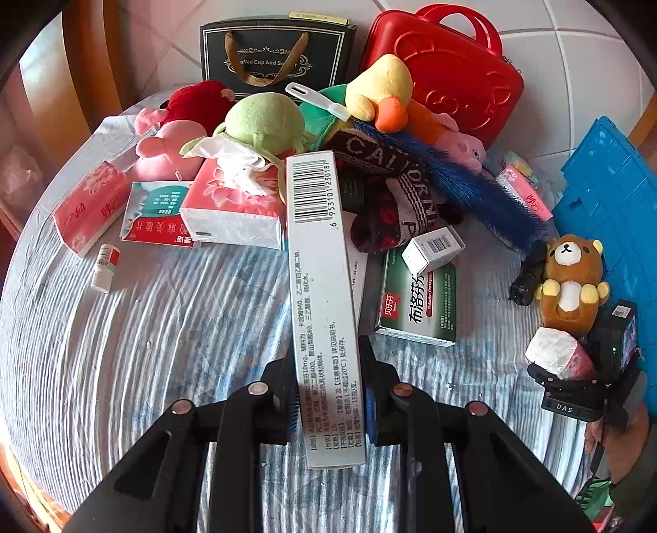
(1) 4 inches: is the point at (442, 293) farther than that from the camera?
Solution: yep
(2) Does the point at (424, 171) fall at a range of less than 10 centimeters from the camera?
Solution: nope
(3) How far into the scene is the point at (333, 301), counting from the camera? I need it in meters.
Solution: 0.091 meters
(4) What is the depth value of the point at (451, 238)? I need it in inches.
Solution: 9.4 inches
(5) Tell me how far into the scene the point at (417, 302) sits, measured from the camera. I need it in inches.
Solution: 9.2 inches
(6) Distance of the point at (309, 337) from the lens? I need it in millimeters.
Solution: 87 millimeters
